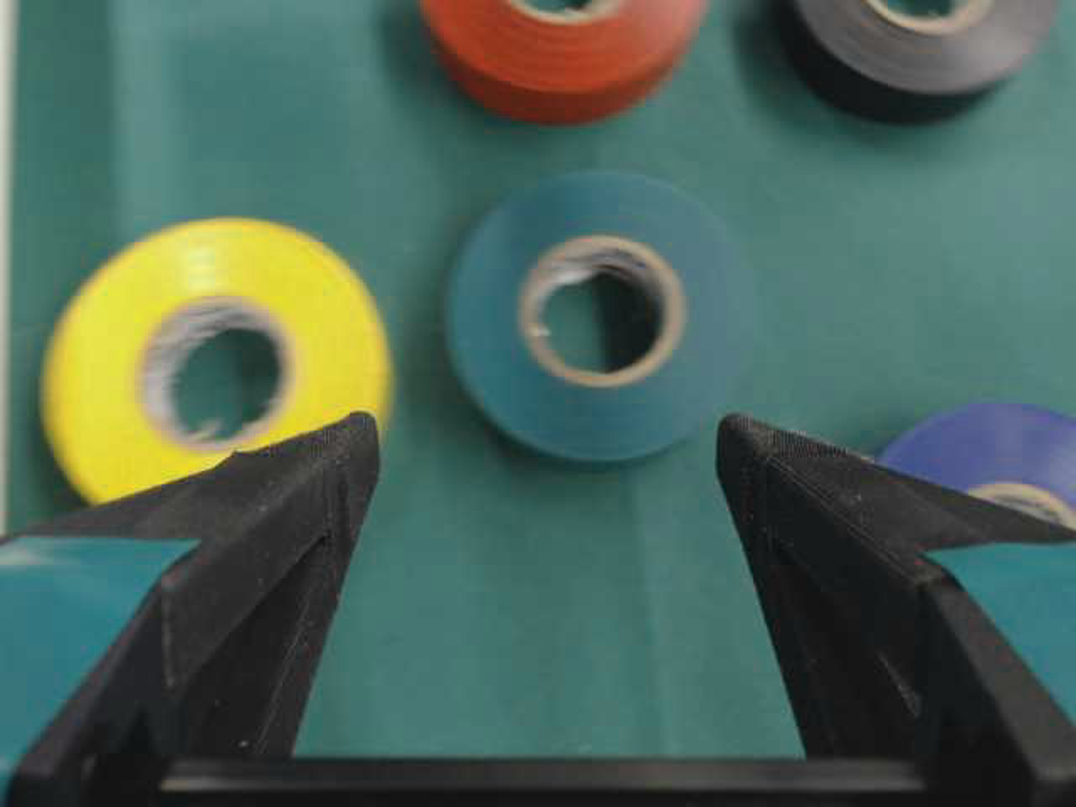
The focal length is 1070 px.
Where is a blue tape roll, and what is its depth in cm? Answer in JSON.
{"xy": [599, 421], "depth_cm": 24.0}
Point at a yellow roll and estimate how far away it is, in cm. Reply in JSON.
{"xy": [195, 281], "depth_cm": 24.5}
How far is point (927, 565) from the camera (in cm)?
9.9
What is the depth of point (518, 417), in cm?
24.0
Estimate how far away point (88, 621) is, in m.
0.091
